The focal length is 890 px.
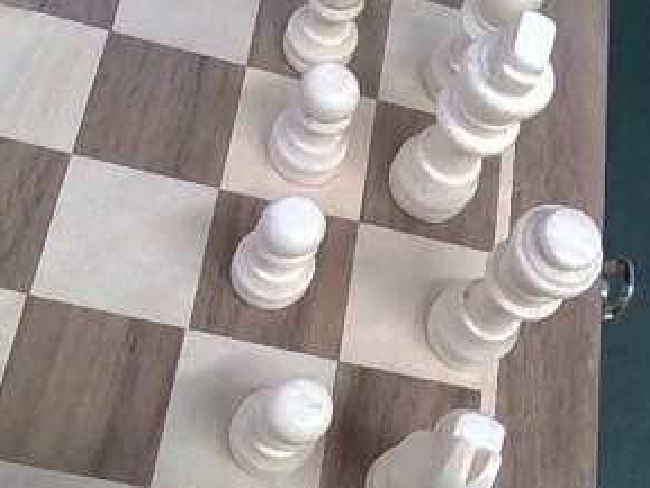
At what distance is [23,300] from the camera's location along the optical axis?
16.3 cm

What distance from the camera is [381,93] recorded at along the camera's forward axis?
19.9cm

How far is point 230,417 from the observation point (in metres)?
0.16

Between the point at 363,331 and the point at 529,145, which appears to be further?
the point at 529,145

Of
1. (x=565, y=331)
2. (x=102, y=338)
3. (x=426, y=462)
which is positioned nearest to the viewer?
(x=426, y=462)

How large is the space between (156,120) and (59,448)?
6.9 cm

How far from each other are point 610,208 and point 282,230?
11.3cm

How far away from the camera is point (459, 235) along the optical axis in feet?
0.62

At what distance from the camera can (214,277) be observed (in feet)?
0.57

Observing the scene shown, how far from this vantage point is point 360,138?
7.60 inches

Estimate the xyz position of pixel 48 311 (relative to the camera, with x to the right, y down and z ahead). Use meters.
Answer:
(-0.051, 0.013, 0.163)

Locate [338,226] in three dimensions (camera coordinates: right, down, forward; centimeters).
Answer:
(0.3, -0.4, 18.4)

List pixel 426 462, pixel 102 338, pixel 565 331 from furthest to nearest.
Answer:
pixel 565 331 → pixel 102 338 → pixel 426 462

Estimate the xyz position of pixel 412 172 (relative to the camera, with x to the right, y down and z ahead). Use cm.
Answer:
(1.8, -1.4, 18.0)

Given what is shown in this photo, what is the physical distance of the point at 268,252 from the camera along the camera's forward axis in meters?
0.15

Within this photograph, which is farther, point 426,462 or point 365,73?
point 365,73

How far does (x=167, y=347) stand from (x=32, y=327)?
0.081 ft

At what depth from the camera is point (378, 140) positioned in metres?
0.19

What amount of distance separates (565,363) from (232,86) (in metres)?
0.09

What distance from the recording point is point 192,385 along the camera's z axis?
0.536 feet

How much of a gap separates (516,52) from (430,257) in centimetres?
5.5

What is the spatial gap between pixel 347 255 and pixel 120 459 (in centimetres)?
6.0

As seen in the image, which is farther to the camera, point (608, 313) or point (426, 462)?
point (608, 313)
